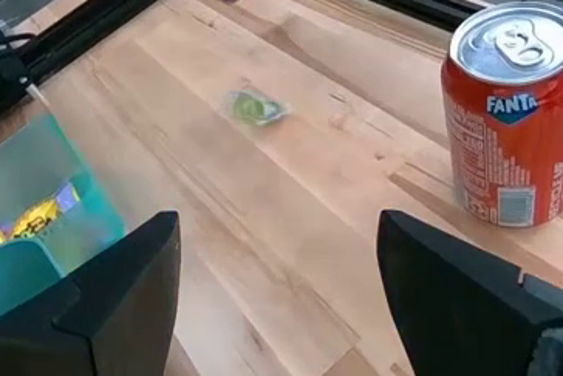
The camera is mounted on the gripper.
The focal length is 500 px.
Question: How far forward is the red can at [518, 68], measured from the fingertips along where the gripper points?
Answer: about 0.123 m

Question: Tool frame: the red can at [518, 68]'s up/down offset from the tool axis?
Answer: up 0.010 m

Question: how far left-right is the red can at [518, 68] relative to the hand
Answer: right 0.113 m

